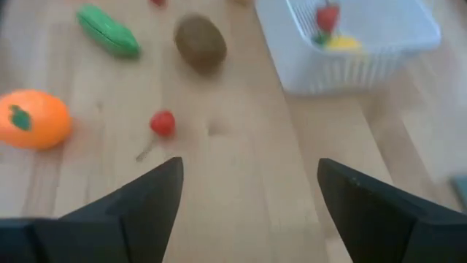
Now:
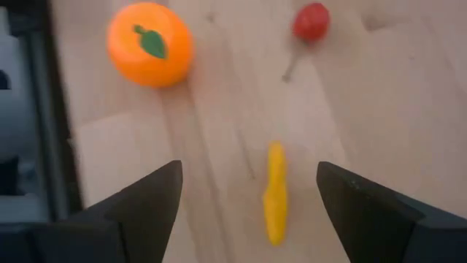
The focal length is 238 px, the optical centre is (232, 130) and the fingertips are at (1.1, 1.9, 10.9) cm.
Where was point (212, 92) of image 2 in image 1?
[78, 160]
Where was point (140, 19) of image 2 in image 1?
[19, 101]
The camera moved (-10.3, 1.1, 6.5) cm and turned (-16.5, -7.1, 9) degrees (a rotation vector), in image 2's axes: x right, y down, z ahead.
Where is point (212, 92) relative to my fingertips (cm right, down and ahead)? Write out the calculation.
Same point in image 1: (78, 160)
Lens distortion: small
Corrected for the turn = (78, 160) rotated by (16.5, 7.1, -9) degrees = (119, 111)
Shift in x = 119 - 212 = -93 px
Pixels from centre = 119 - 232 = -113 px
Depth = (focal length * move right - pixels from centre * move ahead) / shift = (238 * (-10.3) - (-113) * 6.5) / (-93) = (-2451.4 - (-734.5)) / (-93) = -1716.9 / (-93) = 18.5 cm
Right of the camera = (x - centre x) * depth / focal length = (212 - 232) * 18.5 / 238 = -1.6 cm
Down from the camera = (y - centre y) * depth / focal length = (92 - 130) * 18.5 / 238 = -3.0 cm
Offset = (right, down, depth) - fingertips = (-1.6, -3.0, 18.5) - (1.1, 1.9, 10.9) = (-2.7, -4.9, 7.6) cm
If I closed now, would that point be between the fingertips? no
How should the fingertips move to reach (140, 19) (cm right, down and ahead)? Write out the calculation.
Same point in image 1: (19, 101)
Lens distortion: small
Corrected for the turn = (19, 101) rotated by (16.5, 7.1, -9) degrees = (50, 65)
Shift in x = 50 - 140 = -90 px
Pixels from centre = 50 - 232 = -182 px
Depth = (focal length * move right - pixels from centre * move ahead) / shift = (238 * (-10.3) - (-182) * 6.5) / (-90) = (-2451.4 - (-1183)) / (-90) = -1268.4 / (-90) = 14.1 cm
Right of the camera = (x - centre x) * depth / focal length = (140 - 232) * 14.1 / 238 = -5.5 cm
Down from the camera = (y - centre y) * depth / focal length = (19 - 130) * 14.1 / 238 = -6.6 cm
Offset = (right, down, depth) - fingertips = (-5.5, -6.6, 14.1) - (1.1, 1.9, 10.9) = (-6.6, -8.5, 3.2) cm
If I closed now, would that point be between the fingertips? no
